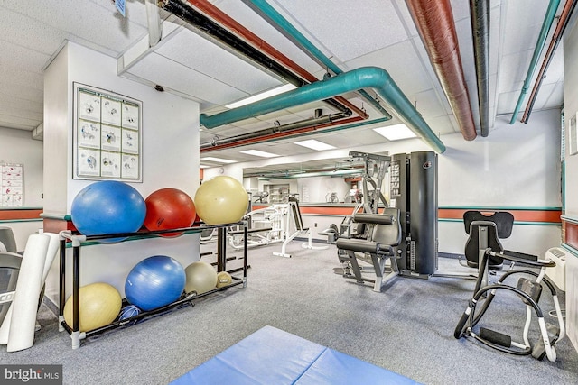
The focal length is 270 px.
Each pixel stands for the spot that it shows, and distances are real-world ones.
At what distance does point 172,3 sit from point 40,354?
2.73 m

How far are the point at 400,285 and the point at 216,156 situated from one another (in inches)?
250

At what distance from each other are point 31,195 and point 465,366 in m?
7.31

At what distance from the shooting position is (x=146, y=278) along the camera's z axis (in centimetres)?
252

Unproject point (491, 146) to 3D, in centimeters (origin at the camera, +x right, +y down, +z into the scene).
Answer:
(395, -90, 519)

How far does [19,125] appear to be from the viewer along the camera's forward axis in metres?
5.01

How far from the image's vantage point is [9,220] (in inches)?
191

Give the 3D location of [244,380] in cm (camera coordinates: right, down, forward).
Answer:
(-20, 83, 118)

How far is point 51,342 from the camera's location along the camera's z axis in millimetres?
2205

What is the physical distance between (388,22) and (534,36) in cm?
143

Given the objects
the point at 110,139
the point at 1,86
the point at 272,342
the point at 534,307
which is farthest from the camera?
the point at 1,86

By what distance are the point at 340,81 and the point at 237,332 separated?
2.57 meters

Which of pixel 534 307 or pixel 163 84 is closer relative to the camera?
pixel 534 307

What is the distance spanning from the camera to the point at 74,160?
2.58 meters

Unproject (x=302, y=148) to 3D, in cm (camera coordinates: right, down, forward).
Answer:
(38, -120, 720)

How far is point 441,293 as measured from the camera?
11.2 ft

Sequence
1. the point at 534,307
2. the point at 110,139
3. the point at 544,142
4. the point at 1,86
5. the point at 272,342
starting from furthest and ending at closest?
the point at 544,142, the point at 1,86, the point at 110,139, the point at 534,307, the point at 272,342

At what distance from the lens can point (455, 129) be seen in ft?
17.5

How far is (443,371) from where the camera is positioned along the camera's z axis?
6.12 feet

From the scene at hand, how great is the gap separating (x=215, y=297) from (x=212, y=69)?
261 cm

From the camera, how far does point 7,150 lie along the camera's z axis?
16.7 ft

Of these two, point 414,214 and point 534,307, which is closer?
point 534,307

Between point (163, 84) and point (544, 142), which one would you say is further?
point (544, 142)
